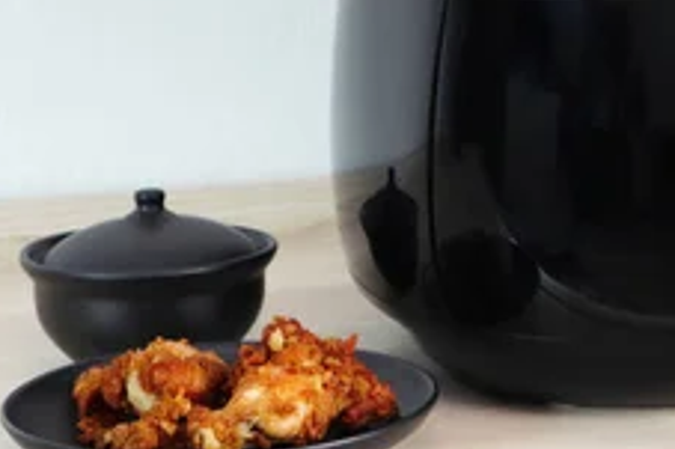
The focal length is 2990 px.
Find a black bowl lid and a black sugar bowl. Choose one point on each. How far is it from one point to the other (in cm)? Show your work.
Black bowl lid: at (150, 245), depth ≈ 135.2 cm
Black sugar bowl: at (147, 280), depth ≈ 132.7 cm
Difference in the image plane ≈ 1.4 cm
Depth difference = 135.2 - 132.7 = 2.5 cm
Distance = √(difference in the image plane² + depth difference²) = √(1.4² + 2.5²) = 2.9 cm
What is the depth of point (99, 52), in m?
1.685
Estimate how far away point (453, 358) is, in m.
1.334
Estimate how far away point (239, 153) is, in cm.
172.6
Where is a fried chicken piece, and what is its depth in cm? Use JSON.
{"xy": [292, 393], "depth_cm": 120.4}
